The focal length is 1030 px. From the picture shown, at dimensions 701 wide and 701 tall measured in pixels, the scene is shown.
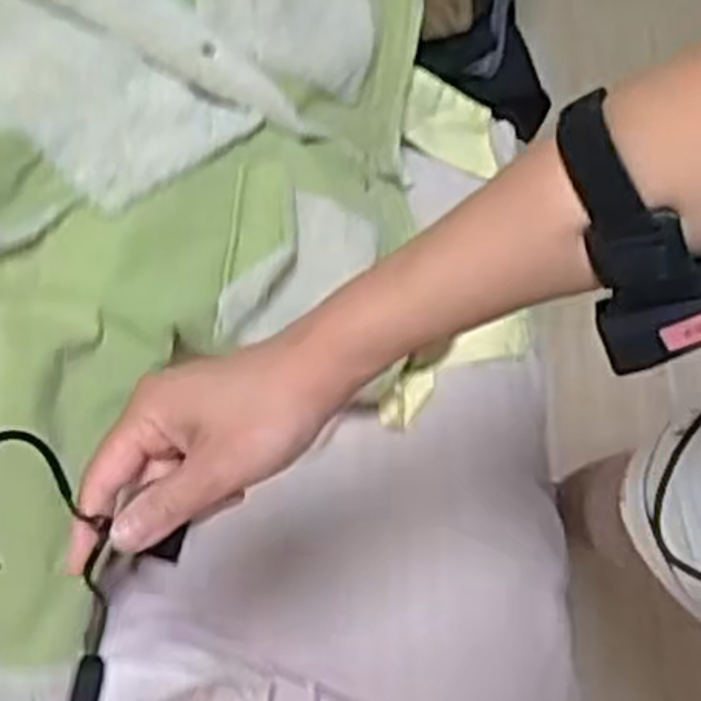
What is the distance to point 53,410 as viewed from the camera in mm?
630

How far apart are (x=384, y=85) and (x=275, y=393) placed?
0.478m

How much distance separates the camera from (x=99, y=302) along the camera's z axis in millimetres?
666

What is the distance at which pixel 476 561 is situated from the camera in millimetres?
848

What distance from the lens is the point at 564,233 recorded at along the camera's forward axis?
1.310 ft

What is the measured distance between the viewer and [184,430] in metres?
0.453

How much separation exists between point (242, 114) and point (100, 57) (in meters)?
0.109

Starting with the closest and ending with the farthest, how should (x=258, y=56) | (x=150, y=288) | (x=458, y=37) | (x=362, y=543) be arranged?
(x=150, y=288), (x=258, y=56), (x=362, y=543), (x=458, y=37)

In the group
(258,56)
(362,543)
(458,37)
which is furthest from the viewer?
(458,37)

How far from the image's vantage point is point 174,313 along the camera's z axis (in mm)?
686

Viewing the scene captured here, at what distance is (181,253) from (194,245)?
0.037ft

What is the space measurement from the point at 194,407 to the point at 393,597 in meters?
0.427

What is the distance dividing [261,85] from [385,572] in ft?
1.285

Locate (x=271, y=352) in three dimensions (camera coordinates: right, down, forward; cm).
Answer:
(-3.4, 0.0, 44.7)

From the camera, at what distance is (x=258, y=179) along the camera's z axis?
2.387ft

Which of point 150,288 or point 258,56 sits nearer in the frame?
point 150,288

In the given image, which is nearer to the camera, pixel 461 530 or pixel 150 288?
pixel 150 288

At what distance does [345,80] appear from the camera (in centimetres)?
82.1

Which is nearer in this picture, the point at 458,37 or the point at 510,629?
the point at 510,629

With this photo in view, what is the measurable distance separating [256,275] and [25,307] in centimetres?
15.8

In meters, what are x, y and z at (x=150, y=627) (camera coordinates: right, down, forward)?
(-0.145, 0.200, 0.744)

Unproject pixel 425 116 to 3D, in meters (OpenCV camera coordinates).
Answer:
(0.067, -0.212, 0.931)

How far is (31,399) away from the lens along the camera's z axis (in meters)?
0.625
